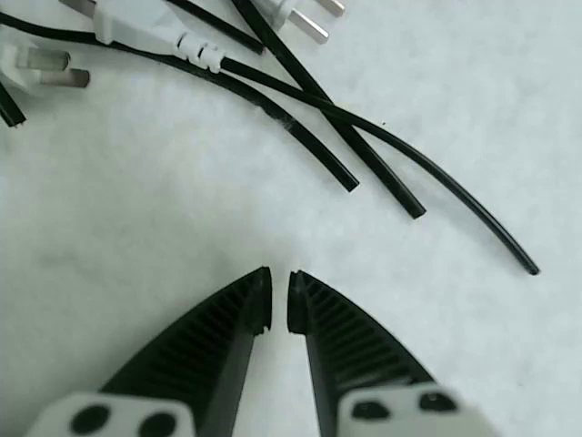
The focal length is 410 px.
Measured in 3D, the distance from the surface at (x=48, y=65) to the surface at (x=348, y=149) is 9.9 centimetres.
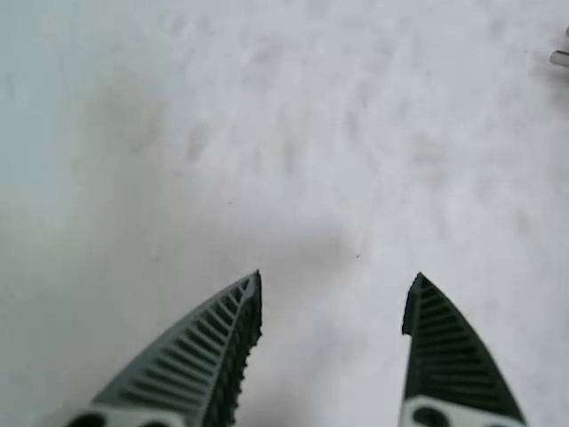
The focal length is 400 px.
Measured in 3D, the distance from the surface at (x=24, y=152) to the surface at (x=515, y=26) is 19.2 centimetres.
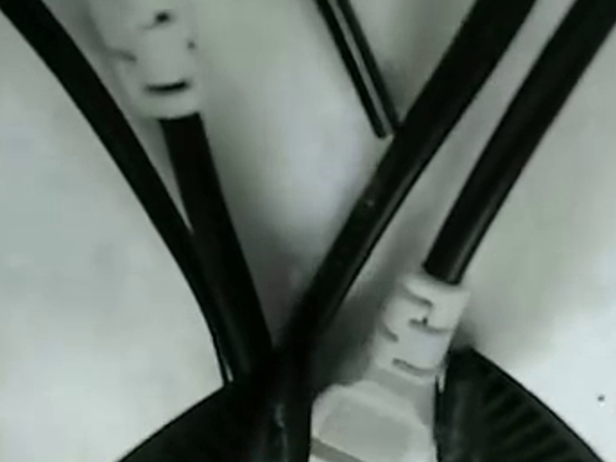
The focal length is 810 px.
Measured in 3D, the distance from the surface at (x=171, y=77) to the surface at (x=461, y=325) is 5.4 centimetres.
